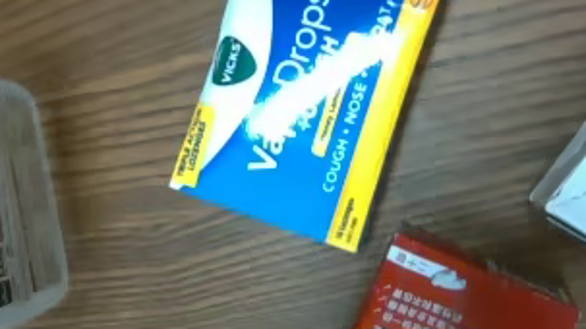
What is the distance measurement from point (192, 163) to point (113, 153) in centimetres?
6.0

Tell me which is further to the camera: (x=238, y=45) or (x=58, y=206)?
(x=58, y=206)

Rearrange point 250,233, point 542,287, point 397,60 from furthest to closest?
point 250,233, point 542,287, point 397,60

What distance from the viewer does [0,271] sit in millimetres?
237

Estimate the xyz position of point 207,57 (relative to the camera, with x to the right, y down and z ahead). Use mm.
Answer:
(-39, -49, 284)

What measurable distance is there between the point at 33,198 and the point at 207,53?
0.332ft

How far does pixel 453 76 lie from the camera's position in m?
0.26

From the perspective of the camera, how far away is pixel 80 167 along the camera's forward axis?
29.8cm

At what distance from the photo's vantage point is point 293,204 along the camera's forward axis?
247mm

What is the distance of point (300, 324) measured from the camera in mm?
278

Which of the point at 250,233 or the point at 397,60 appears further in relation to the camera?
the point at 250,233

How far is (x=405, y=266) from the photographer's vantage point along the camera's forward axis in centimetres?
23.9

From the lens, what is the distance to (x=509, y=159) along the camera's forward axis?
0.26 meters

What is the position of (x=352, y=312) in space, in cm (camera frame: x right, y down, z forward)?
(2.5, 6.4, 27.3)

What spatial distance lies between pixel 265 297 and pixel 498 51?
14.3cm

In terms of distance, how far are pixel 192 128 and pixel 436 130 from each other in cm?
10.0

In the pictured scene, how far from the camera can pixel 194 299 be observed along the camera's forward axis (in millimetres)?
288

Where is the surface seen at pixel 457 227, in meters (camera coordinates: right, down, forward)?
(0.067, 0.026, 0.264)

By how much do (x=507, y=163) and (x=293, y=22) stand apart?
0.339ft

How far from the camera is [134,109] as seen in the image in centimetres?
29.1

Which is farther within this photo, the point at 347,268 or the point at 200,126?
the point at 347,268

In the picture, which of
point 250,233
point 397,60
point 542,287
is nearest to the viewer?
point 397,60

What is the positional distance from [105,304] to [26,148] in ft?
0.28
